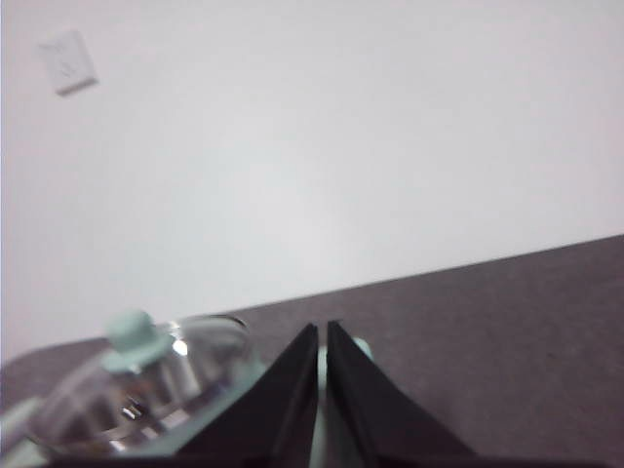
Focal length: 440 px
Relative to the hand, does the lid fall on the left or right? -> left
What side-to-side motion aligns the claw with the mint-green knob? [cm] -> 12.8 to the left
how far forward must the claw go to be level with the lid
[cm] -> 15.8
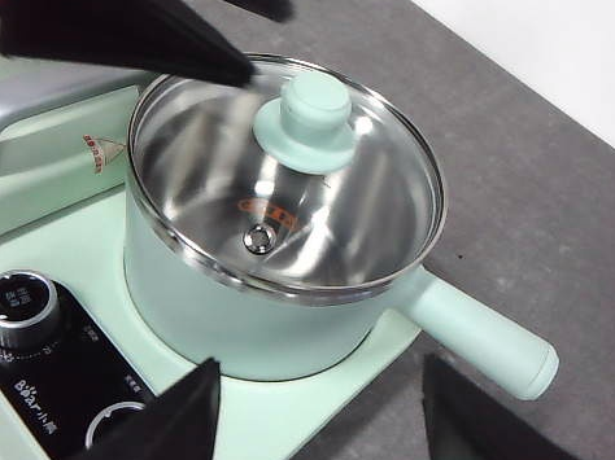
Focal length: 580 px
Relative to the hand, does the lid at pixel (x=222, y=154) fall on the left or right? -> left
What side-to-side motion aligns the claw with the mint-green knob? [cm] -> 0.8 to the left
how far forward must the claw go to be level with the lid at pixel (x=222, y=154)
[cm] -> 19.3
